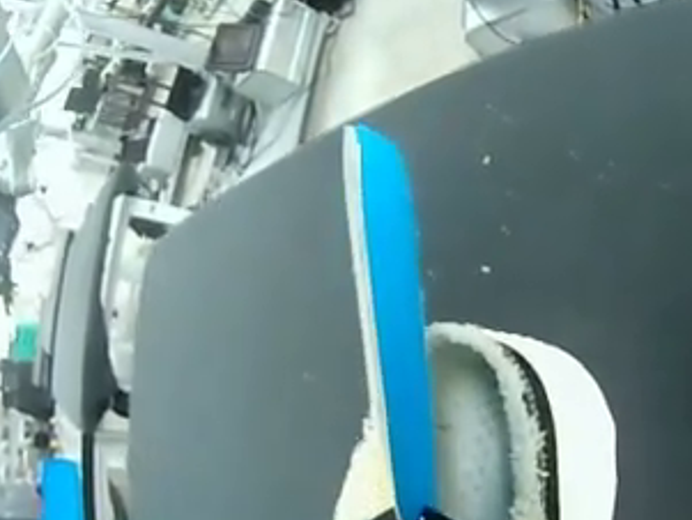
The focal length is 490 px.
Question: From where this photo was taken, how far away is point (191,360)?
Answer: Around 435 millimetres.

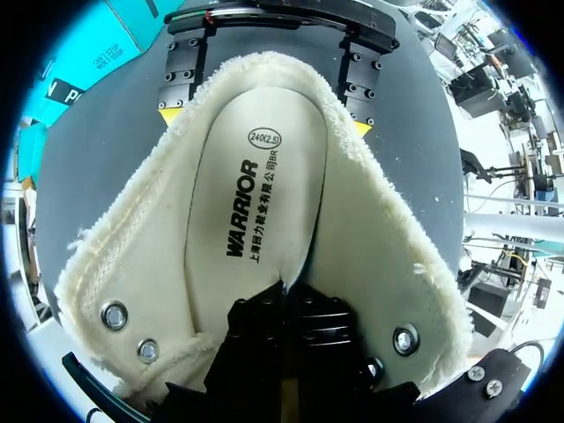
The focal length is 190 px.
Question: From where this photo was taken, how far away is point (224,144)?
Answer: Around 88 millimetres.

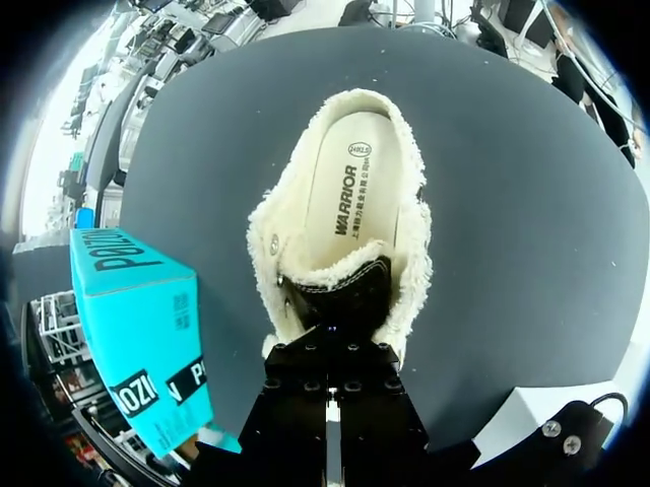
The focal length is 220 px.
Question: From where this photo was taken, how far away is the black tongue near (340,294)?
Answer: Around 103 millimetres.

